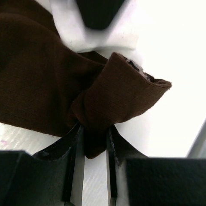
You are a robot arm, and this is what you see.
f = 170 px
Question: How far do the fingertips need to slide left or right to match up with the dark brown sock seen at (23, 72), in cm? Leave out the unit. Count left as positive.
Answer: 5.8

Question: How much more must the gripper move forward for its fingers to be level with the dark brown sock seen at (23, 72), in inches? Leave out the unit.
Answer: 0.8

